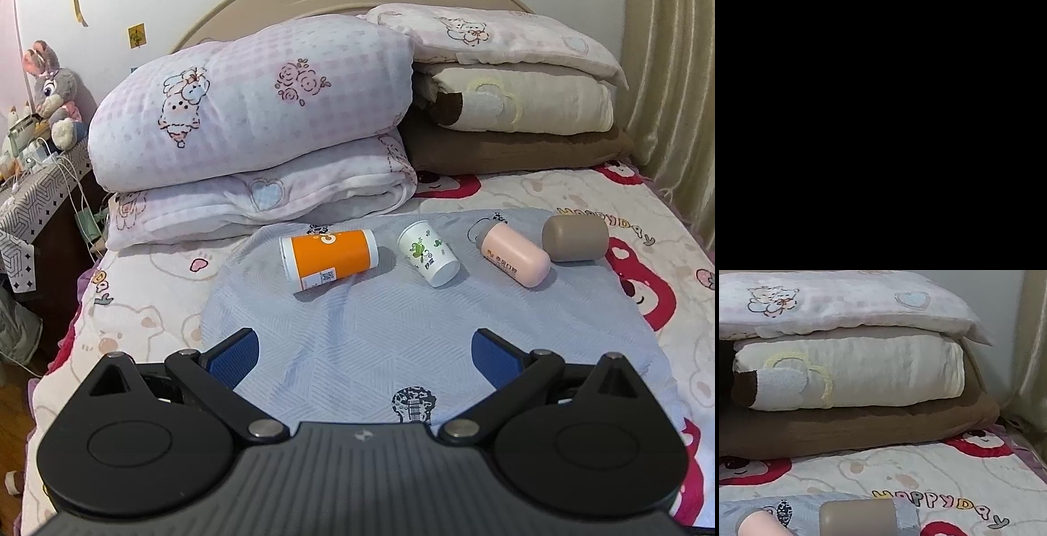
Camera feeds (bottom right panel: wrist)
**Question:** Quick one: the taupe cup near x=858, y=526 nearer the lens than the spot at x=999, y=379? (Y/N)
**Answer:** Y

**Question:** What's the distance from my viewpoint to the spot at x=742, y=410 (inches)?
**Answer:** 28.6 inches

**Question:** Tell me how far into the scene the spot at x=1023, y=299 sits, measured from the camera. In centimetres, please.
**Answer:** 130.6 centimetres

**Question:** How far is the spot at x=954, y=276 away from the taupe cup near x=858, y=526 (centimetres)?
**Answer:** 101.9 centimetres

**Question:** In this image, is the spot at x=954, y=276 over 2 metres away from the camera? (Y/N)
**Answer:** N

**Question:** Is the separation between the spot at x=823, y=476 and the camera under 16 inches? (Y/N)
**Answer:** N

